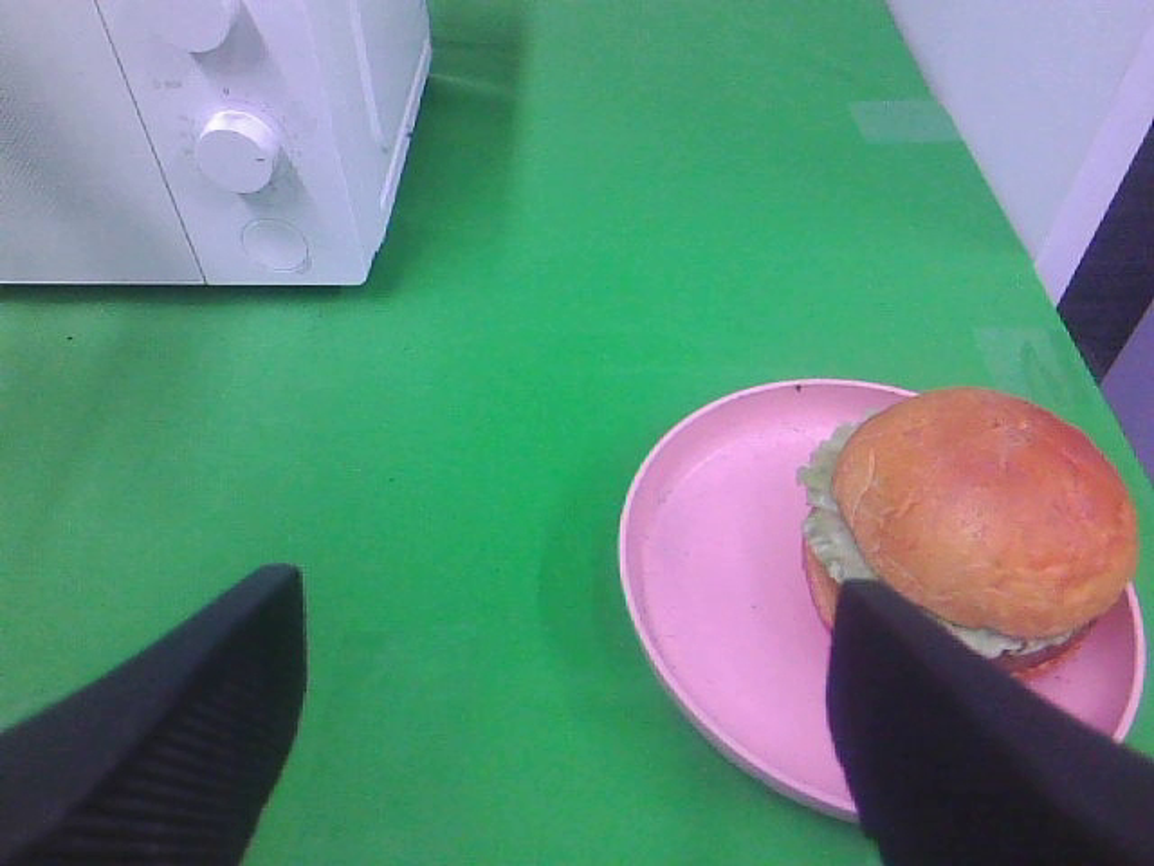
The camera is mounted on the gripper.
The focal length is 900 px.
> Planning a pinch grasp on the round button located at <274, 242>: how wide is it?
I'd estimate 3.4 centimetres.
